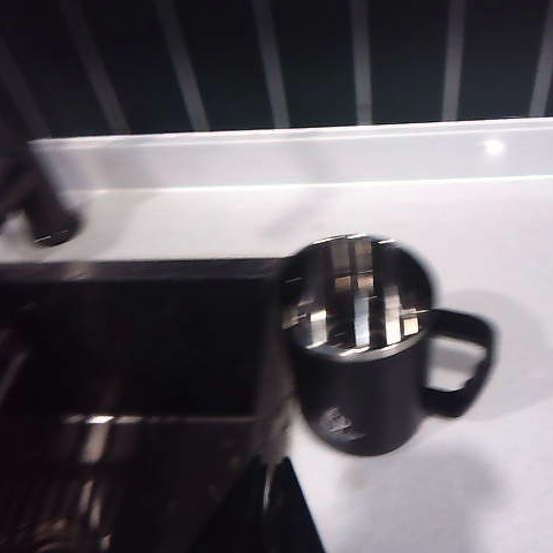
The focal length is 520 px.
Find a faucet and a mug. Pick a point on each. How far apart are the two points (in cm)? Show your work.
Faucet: pixel (12, 183), depth ≈ 41.8 cm
Mug: pixel (360, 322), depth ≈ 27.7 cm
Offset across the image ≈ 28.4 cm
Depth offset = 41.8 - 27.7 = 14.1 cm
Distance = sqrt(offset across the image^2 + depth offset^2) = sqrt(28.4^2 + 14.1^2) = 31.7 cm
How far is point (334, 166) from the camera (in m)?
0.501
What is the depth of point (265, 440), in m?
0.326
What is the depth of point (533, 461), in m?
0.309
